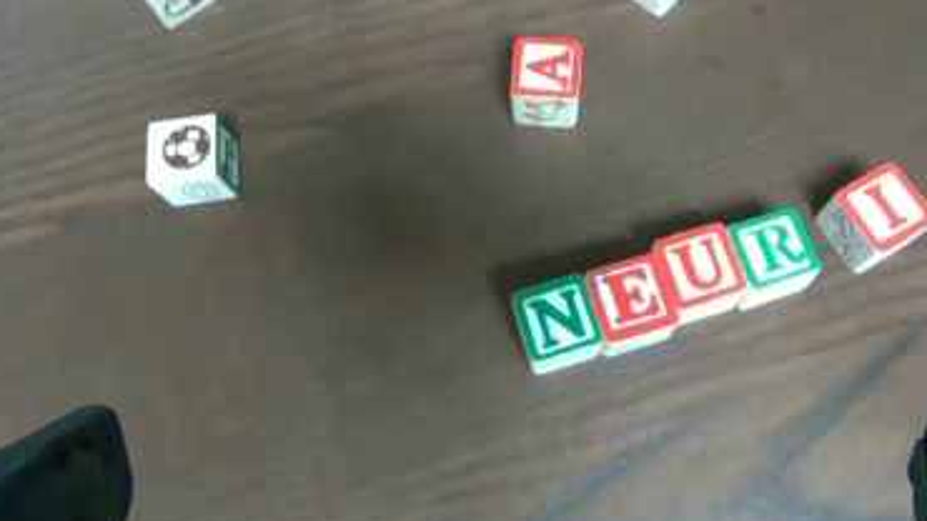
Query: Tell me the width of the block at <875, 216> in the real world. Use cm. A rough figure will do.
Result: around 4 cm
